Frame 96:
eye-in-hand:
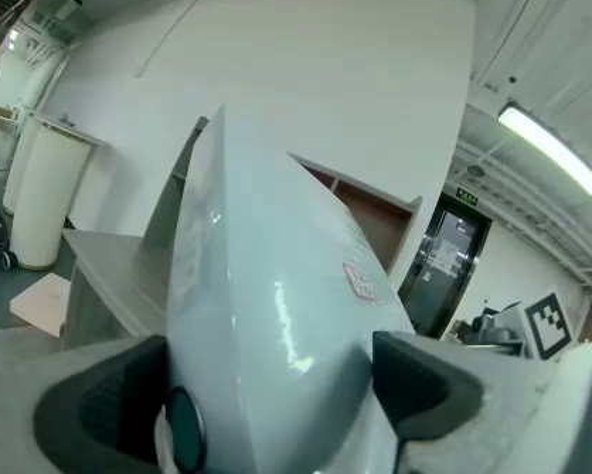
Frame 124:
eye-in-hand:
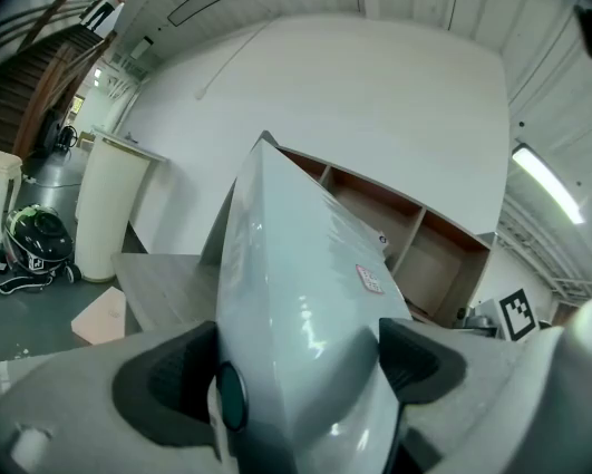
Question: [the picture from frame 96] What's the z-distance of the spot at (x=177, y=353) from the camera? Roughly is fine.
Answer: 7 centimetres

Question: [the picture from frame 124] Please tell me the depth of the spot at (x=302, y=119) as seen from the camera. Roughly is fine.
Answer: 71 centimetres

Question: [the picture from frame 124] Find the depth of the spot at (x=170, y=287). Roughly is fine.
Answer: 42 centimetres

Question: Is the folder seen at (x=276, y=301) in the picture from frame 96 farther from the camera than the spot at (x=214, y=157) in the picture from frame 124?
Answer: no

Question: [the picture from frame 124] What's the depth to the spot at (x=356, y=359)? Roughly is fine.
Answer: 7 centimetres

